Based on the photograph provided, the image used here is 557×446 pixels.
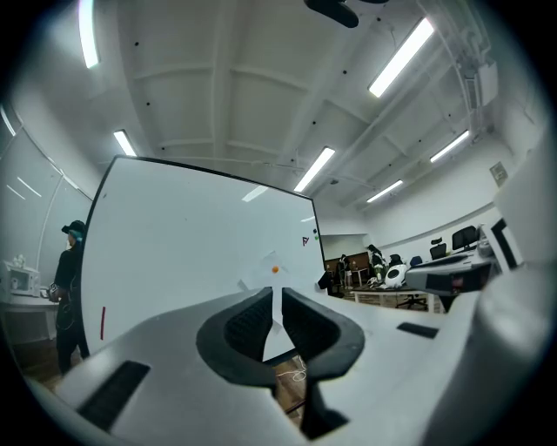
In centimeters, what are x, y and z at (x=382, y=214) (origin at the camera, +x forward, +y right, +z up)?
(482.7, 452.3, 35.4)

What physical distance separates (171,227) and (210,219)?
0.16m

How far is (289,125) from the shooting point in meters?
2.40

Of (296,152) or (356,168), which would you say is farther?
(356,168)

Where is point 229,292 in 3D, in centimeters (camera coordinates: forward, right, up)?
(46.1, -19.1, -27.2)

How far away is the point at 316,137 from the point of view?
265.3 cm

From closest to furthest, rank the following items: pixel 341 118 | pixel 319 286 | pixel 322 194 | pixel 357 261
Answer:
pixel 319 286, pixel 341 118, pixel 322 194, pixel 357 261

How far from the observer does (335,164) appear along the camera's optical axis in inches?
132.27

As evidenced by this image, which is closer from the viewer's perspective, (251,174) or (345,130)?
(345,130)

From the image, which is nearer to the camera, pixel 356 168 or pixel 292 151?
pixel 292 151

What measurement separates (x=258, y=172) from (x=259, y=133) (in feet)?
3.85

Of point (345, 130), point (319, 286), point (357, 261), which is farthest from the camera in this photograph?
point (357, 261)

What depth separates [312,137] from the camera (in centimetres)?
265.8

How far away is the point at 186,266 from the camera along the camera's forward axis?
411 millimetres

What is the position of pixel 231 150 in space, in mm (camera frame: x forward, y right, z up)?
(2863, -1148, 1771)

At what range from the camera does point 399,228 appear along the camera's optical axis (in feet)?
13.43

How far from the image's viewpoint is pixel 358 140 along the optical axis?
8.374 ft

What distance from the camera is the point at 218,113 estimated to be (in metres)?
1.90

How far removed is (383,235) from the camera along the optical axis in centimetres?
479.5

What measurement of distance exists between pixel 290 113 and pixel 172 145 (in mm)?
2707

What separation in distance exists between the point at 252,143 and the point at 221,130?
0.77 m

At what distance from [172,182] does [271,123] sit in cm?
265.9

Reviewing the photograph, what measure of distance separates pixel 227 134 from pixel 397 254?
183.09 inches
